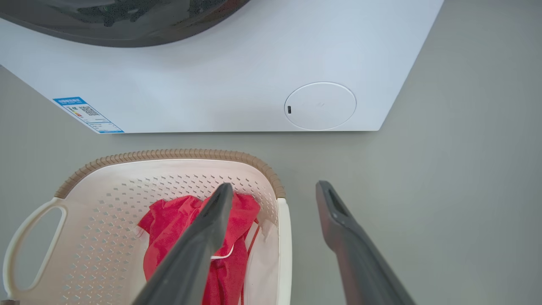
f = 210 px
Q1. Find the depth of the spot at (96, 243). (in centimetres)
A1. 27 cm.

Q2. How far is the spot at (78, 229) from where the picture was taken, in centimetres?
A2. 26 cm.

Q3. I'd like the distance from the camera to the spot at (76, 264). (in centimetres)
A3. 25 cm.

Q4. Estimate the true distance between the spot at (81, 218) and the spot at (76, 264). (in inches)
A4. 2 in.

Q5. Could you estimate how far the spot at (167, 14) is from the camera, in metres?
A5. 0.22 m.

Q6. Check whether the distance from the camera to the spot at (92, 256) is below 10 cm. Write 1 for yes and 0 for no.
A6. 0

